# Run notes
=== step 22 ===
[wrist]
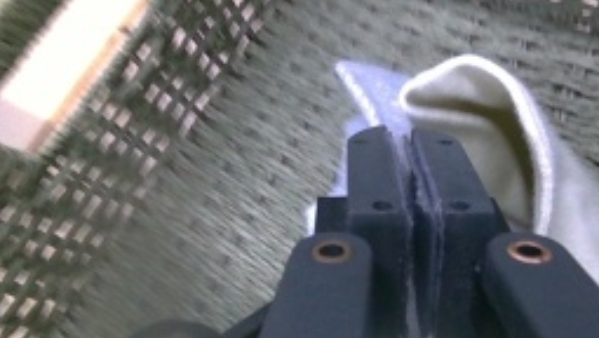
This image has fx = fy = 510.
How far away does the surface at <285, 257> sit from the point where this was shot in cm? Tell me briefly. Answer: Close to 22.6 cm.
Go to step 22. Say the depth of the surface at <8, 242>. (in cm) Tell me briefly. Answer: The depth is 21.8 cm.
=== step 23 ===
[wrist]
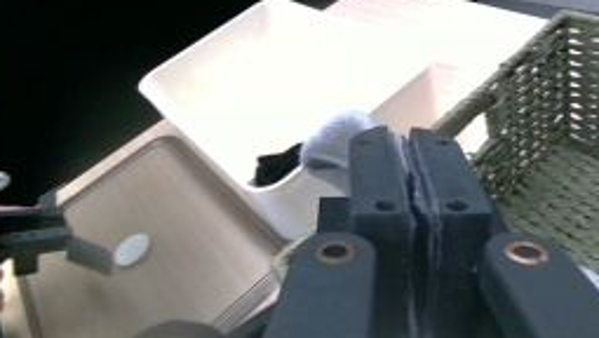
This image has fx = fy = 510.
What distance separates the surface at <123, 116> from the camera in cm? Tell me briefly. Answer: That's 143.9 cm.
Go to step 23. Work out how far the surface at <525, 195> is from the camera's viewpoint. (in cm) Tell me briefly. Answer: 37.1 cm from the camera.
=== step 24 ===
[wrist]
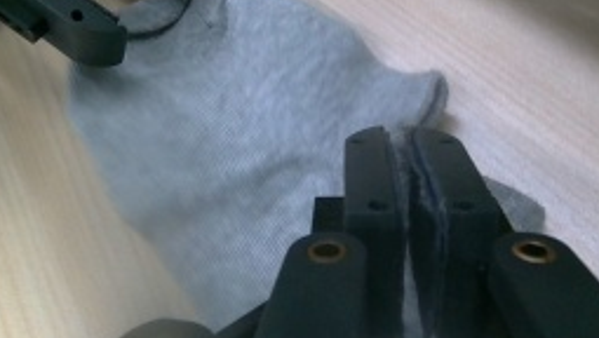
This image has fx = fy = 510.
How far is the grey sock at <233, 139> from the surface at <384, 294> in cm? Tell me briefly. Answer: Looks like 7.4 cm.
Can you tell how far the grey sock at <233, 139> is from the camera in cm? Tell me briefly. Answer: The camera is 13.6 cm from the grey sock at <233, 139>.
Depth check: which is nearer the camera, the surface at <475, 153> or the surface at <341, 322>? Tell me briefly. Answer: The surface at <341, 322>, I think.
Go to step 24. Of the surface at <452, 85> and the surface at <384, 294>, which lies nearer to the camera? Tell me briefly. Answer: It's the surface at <384, 294>.
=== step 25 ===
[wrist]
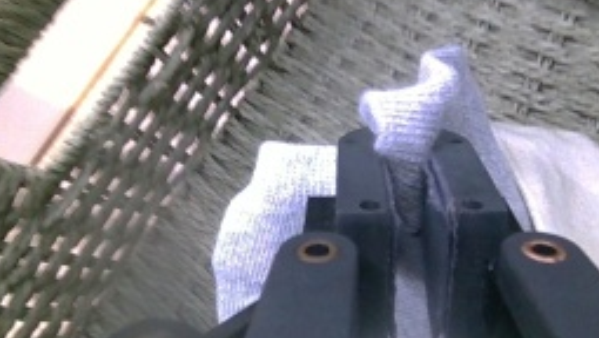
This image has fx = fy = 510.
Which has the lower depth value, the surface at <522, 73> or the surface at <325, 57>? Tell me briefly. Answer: The surface at <522, 73>, I think.
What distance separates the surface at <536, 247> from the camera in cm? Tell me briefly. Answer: Estimated at 6.9 cm.
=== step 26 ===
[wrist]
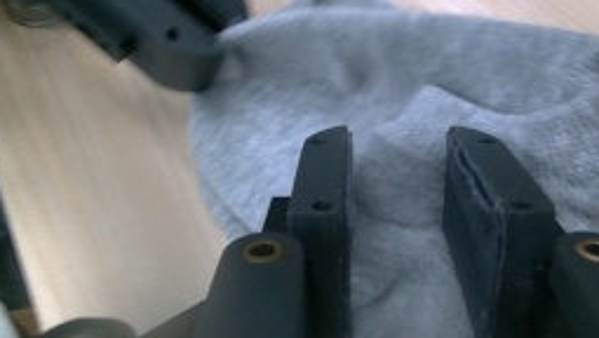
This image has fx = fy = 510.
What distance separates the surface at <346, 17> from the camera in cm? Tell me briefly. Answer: Roughly 10.8 cm from the viewpoint.
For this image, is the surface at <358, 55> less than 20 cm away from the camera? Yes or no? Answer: yes
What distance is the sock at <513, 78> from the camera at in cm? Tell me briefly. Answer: I'd estimate 9.5 cm.
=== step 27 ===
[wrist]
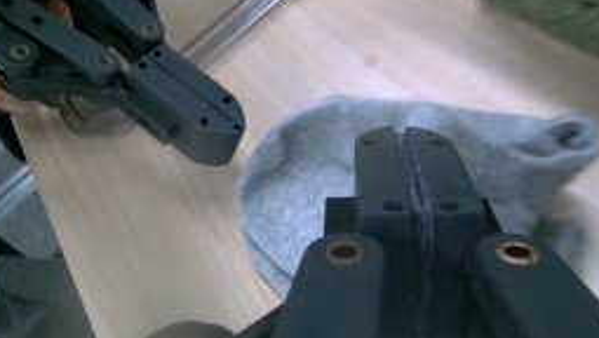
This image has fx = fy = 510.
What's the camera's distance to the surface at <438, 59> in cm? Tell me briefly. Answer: About 19.9 cm from the camera.
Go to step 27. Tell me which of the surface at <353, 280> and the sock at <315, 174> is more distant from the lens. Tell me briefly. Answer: The sock at <315, 174> lies farther out.
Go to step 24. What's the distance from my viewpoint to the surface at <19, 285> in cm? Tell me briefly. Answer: Its depth is about 16.1 cm.
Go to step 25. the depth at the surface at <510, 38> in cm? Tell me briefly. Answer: About 18.9 cm.
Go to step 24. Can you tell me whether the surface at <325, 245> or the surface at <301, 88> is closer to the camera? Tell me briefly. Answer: the surface at <325, 245>
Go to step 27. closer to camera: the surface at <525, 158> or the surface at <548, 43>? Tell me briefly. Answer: The surface at <525, 158> is nearer.
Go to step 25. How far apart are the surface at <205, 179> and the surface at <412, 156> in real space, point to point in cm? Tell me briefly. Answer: Approximately 15.1 cm.
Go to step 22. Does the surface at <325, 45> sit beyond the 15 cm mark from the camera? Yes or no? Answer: yes
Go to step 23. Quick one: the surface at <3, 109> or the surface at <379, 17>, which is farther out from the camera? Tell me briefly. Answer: That's the surface at <3, 109>.
